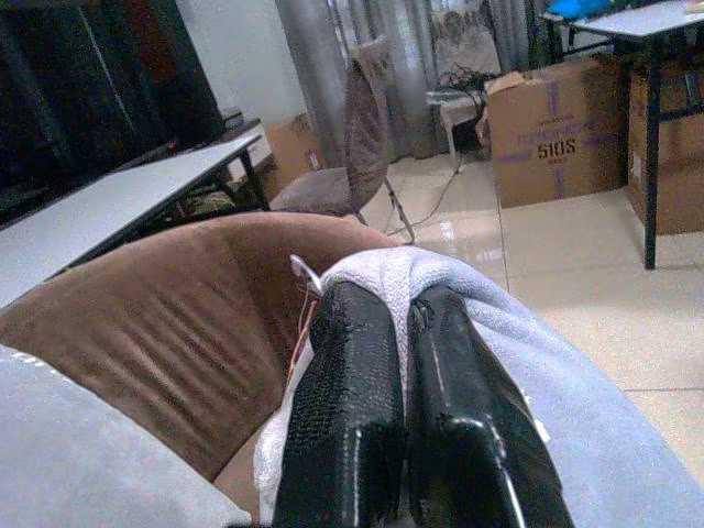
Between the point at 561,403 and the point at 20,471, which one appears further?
the point at 20,471

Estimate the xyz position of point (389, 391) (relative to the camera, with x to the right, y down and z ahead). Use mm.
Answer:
(5, 18, 65)

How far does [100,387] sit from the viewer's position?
624 millimetres

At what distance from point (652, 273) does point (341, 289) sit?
1.522m

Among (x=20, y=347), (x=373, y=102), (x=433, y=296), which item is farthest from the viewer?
(x=373, y=102)

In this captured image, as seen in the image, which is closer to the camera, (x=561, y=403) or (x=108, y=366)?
(x=561, y=403)

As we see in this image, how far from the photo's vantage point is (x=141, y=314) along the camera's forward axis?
0.693 m

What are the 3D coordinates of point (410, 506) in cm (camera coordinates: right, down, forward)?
(0.8, 3.7, 6.9)

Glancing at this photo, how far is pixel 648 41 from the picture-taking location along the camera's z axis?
106.1cm

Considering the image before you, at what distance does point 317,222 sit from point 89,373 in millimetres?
409

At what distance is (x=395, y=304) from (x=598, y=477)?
55 millimetres

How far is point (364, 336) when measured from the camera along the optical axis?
0.238 feet

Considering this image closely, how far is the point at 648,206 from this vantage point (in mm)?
1275

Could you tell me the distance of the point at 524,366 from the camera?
100 mm

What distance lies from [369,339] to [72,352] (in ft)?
2.292

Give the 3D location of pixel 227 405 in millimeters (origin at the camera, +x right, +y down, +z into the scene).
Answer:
(-207, 227, 720)

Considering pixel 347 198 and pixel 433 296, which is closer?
pixel 433 296

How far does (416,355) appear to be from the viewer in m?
0.071

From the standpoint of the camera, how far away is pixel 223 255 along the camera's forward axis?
0.769 metres

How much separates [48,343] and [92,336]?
0.176 ft

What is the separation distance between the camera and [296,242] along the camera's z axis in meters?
0.763

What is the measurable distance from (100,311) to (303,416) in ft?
2.369

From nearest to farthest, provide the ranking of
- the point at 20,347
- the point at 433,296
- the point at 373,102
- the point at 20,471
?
the point at 433,296
the point at 20,471
the point at 20,347
the point at 373,102
